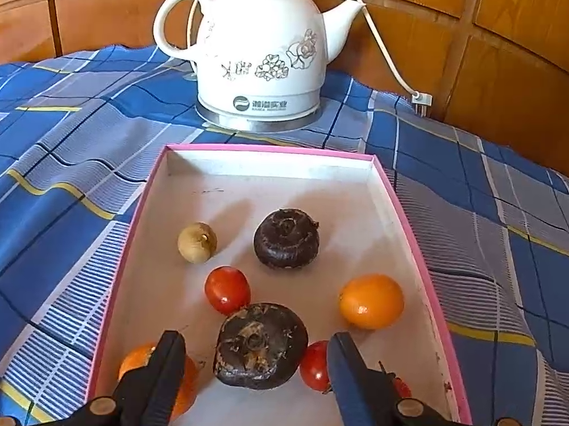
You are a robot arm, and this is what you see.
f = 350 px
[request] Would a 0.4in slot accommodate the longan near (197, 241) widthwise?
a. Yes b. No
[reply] b. No
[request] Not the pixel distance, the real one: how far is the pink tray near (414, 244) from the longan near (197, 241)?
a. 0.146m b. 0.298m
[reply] a. 0.146m
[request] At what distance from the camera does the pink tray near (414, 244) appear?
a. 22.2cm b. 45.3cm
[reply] a. 22.2cm
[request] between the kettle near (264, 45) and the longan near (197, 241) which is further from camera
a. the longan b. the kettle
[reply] b. the kettle
